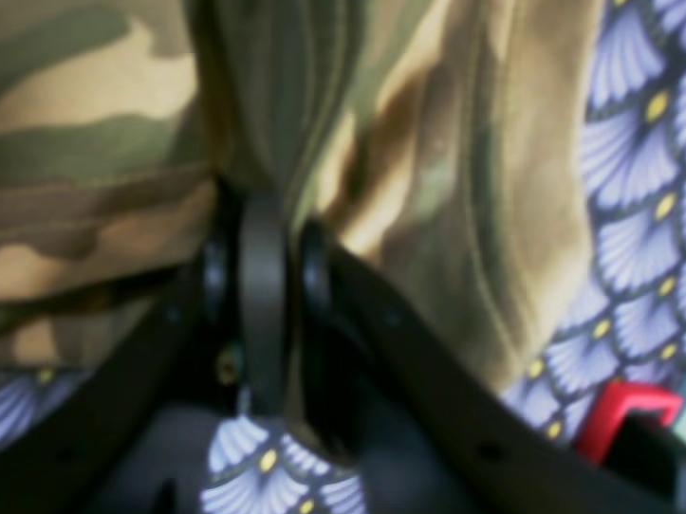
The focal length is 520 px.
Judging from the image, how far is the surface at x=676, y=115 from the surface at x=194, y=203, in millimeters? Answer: 122 millimeters
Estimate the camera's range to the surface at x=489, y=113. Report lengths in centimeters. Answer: 11.0 centimeters
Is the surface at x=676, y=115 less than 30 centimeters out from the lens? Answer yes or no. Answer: yes
